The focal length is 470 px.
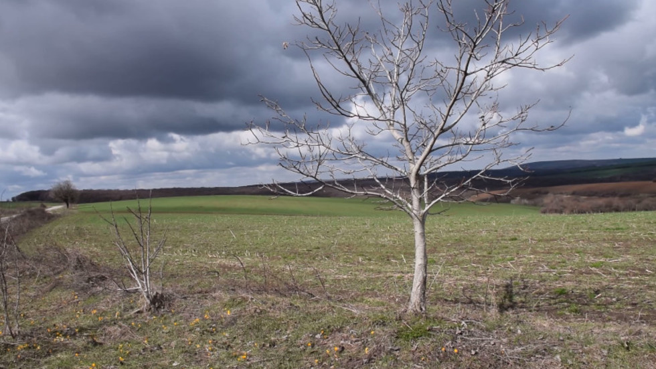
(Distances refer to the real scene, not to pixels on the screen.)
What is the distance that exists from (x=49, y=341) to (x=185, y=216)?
38.6 metres

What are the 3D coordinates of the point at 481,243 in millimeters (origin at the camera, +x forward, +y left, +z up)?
(18984, -6216, -2383)

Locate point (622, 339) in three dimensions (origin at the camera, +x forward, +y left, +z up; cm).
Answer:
(593, -372, -196)

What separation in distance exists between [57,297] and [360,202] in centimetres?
5293

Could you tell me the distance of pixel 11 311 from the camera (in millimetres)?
9914

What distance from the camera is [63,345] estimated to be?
24.2ft

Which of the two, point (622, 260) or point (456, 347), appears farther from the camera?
point (622, 260)

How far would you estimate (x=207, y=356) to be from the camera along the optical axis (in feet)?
21.7

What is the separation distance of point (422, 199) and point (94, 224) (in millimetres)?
35468

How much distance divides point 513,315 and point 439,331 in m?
2.29

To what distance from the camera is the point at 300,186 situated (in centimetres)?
780

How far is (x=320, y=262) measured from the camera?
15.4 meters

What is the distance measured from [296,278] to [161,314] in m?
4.67

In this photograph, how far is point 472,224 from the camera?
27750mm

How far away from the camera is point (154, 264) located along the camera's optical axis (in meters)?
15.6

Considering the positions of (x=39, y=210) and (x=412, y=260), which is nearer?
(x=412, y=260)

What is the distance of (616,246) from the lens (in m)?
16.3

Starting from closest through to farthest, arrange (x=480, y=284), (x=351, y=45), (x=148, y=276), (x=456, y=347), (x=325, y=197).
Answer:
(x=456, y=347)
(x=351, y=45)
(x=148, y=276)
(x=480, y=284)
(x=325, y=197)

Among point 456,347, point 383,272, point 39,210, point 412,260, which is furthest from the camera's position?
point 39,210

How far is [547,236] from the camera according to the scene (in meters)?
19.9

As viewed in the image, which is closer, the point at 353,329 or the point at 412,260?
the point at 353,329

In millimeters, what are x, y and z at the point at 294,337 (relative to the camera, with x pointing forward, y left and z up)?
(6863, 485, -2242)

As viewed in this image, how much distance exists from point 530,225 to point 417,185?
21.2m
